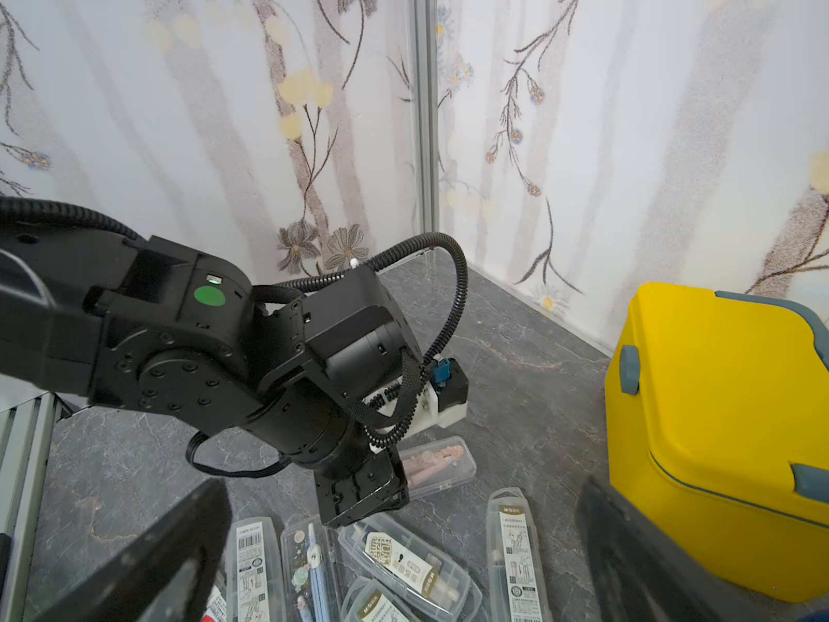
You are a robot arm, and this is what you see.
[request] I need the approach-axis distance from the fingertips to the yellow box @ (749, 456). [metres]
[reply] 0.117 metres
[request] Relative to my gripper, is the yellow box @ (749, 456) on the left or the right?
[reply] Right
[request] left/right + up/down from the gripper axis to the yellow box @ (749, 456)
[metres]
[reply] Right 0.252 metres / down 0.117 metres
